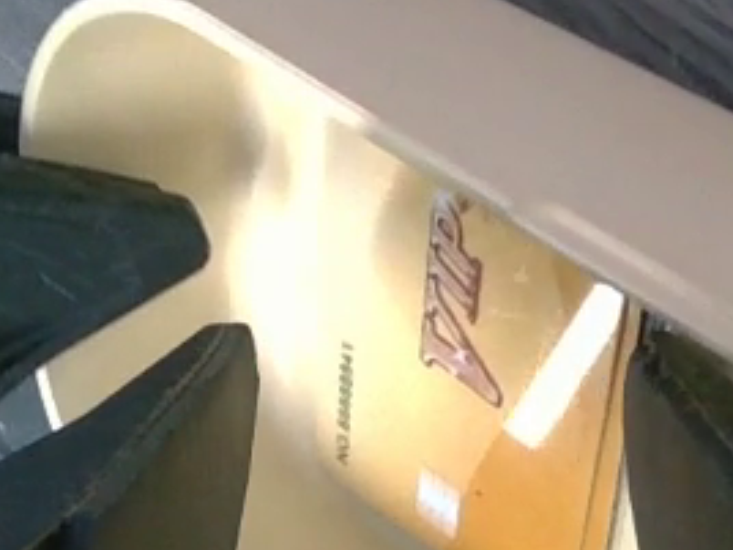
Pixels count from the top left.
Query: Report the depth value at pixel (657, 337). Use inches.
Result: 5.3
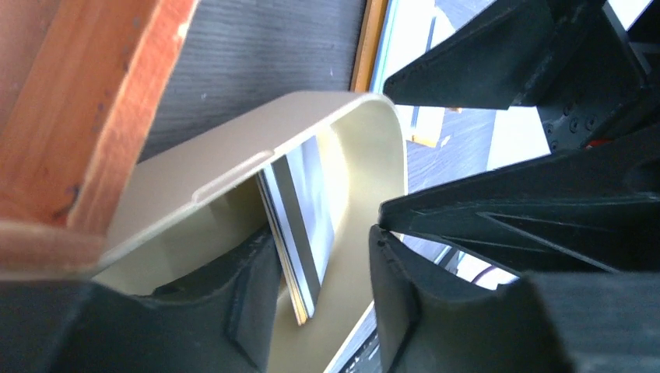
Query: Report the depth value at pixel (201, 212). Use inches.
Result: 4.7
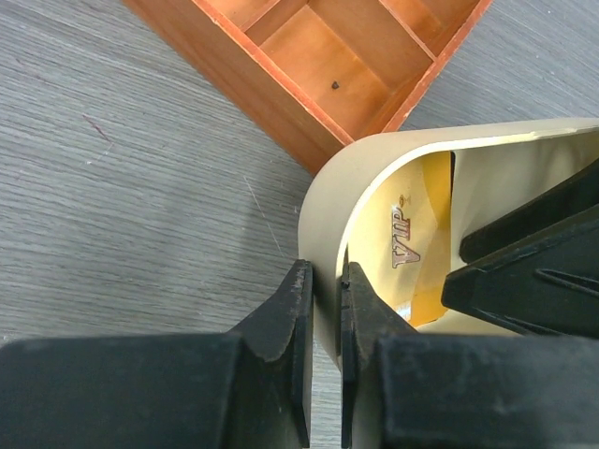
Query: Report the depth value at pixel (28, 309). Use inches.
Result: 7.3
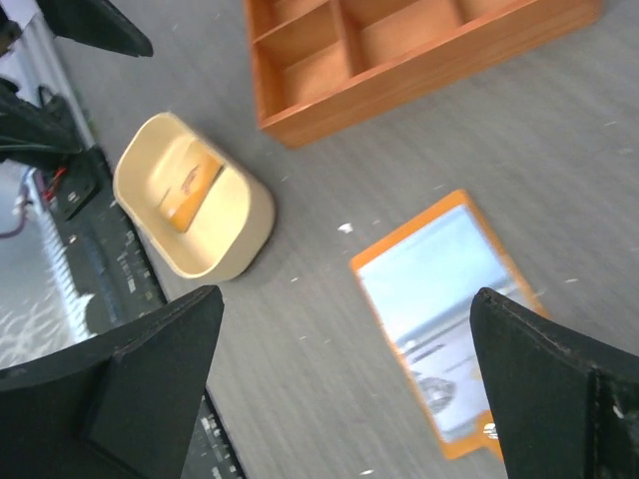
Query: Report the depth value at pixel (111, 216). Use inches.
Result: 20.5
